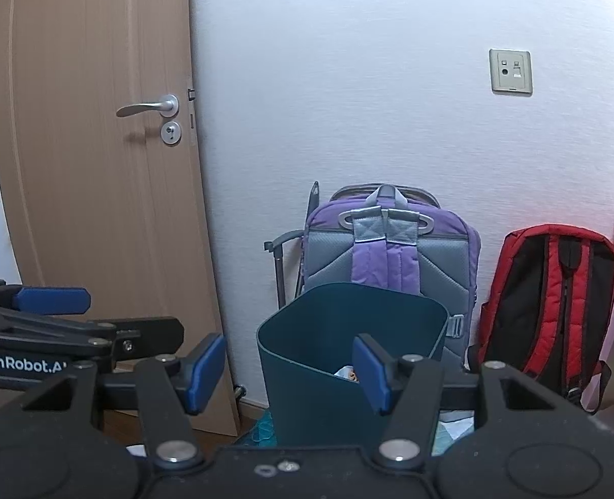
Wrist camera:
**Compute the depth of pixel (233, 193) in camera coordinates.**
Looks like 92.9 cm.

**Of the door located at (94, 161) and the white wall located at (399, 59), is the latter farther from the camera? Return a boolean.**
false

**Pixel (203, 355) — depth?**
I'd estimate 11.0 cm.

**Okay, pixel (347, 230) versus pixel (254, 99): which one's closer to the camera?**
Pretty sure it's pixel (347, 230).

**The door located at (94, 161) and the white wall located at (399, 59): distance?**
approx 78.1 cm

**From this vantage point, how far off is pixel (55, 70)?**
That's 78.9 cm.

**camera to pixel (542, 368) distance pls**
The camera is 60.6 cm from pixel (542, 368).

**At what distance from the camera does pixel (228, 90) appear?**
Looks like 84.1 cm.

